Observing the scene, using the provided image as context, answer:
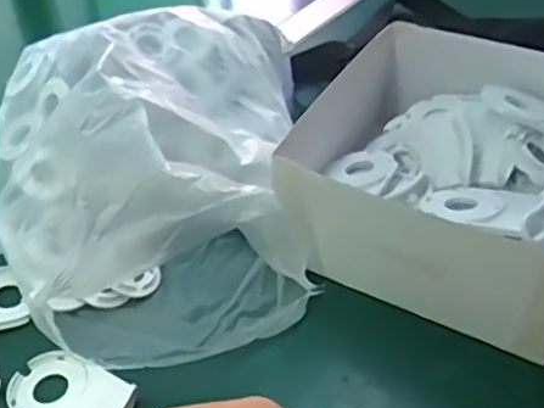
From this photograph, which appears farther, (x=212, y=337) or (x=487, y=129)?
(x=487, y=129)

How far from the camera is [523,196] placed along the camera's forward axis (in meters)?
0.496

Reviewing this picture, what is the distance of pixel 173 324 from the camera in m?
0.471

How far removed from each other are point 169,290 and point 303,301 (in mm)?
98

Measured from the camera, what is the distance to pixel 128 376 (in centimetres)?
42.9

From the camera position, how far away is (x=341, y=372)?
437 mm

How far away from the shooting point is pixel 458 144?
1.755 ft

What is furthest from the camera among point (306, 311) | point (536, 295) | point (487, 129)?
point (487, 129)

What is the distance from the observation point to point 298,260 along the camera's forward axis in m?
0.483

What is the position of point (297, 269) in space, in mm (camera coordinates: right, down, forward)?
(17, 46, 484)

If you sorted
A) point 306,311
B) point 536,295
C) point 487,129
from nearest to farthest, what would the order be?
1. point 536,295
2. point 306,311
3. point 487,129

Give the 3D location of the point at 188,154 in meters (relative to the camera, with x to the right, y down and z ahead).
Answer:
(-0.061, -0.036, 0.501)

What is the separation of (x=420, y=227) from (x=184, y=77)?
22.6 centimetres

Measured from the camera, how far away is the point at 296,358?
18.01 inches

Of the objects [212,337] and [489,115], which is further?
[489,115]

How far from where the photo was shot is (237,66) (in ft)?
1.820

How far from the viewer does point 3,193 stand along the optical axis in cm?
49.7

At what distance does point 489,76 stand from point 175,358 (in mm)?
340

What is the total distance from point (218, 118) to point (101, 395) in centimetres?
21.6

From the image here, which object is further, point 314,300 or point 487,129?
point 487,129

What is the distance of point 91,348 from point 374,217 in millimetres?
201

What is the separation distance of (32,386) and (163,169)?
0.536 feet

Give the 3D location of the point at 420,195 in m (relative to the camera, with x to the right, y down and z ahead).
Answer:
(0.105, -0.005, 0.512)
